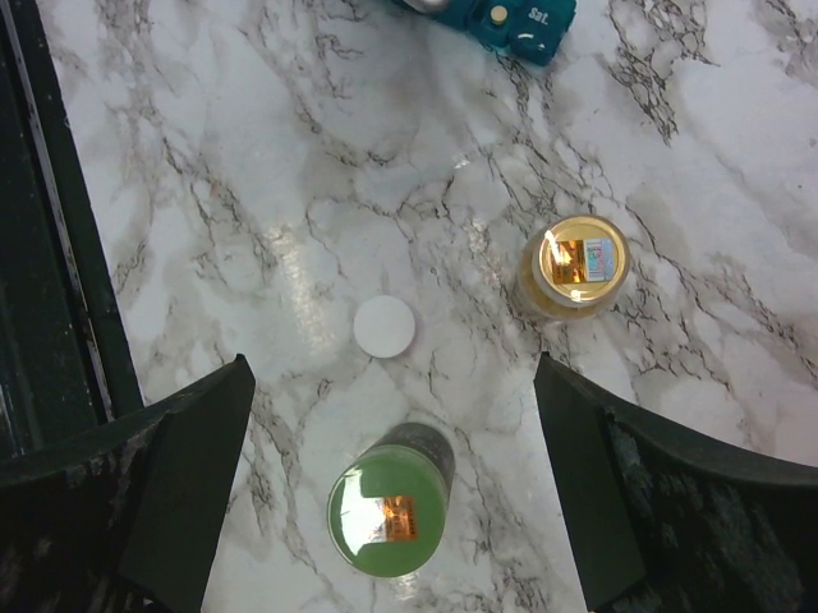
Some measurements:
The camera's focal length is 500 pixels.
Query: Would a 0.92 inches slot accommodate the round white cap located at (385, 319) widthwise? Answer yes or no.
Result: no
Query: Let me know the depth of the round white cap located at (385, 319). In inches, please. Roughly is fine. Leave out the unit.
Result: 12
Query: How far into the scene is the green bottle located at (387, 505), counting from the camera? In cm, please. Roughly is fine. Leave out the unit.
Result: 20
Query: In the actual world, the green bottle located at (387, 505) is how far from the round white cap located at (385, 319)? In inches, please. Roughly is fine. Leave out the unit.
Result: 5
